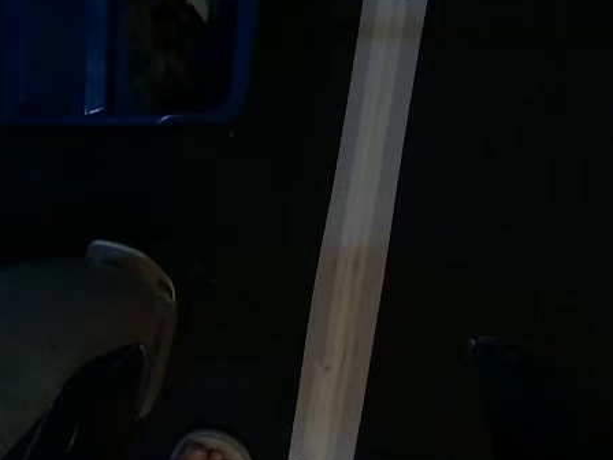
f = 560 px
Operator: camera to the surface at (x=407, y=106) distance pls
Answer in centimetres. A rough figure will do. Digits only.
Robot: 59
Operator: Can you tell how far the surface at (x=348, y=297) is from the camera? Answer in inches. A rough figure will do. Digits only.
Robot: 23
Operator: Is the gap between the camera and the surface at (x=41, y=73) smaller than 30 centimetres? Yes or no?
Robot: no
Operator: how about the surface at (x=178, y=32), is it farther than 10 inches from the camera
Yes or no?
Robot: yes
